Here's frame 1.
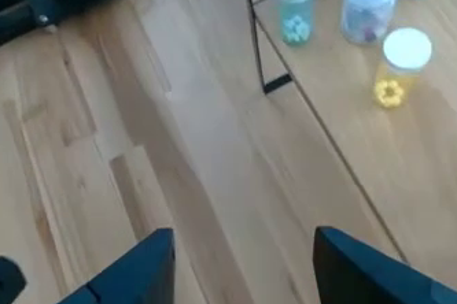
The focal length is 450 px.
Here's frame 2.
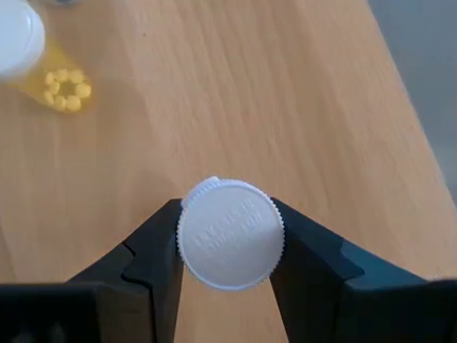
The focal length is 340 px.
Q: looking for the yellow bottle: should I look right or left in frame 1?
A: Right
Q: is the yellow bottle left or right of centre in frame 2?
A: Left
